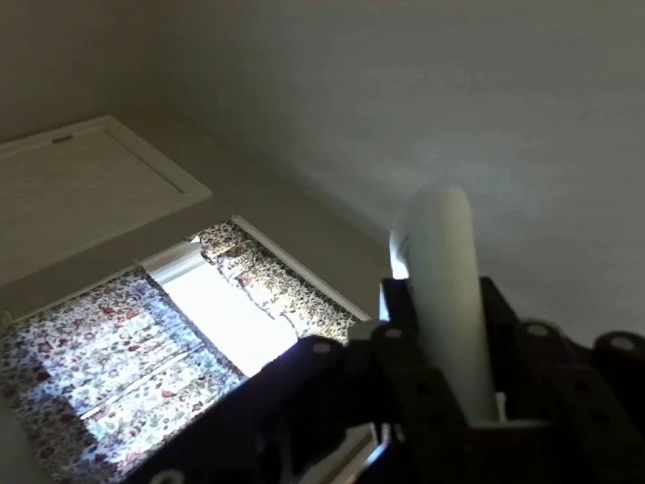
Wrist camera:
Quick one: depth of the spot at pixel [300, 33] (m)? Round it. Approximately 2.3 m.
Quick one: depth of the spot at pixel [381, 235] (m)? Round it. Approximately 2.4 m.
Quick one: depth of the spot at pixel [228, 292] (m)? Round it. Approximately 2.1 m.
